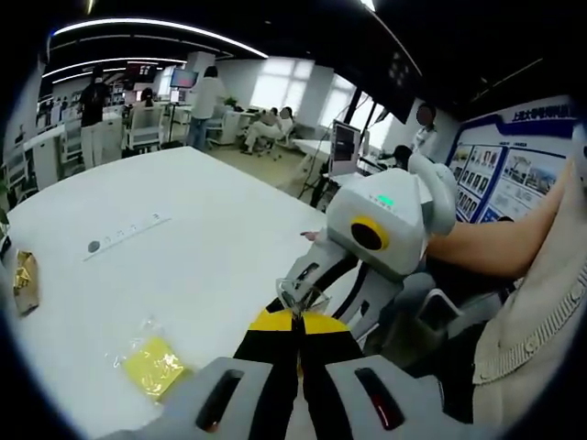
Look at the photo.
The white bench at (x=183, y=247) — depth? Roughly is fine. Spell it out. forty centimetres
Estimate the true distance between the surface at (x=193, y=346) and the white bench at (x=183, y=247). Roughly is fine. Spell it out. twenty-four centimetres
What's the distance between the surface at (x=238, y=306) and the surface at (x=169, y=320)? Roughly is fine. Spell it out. fourteen centimetres
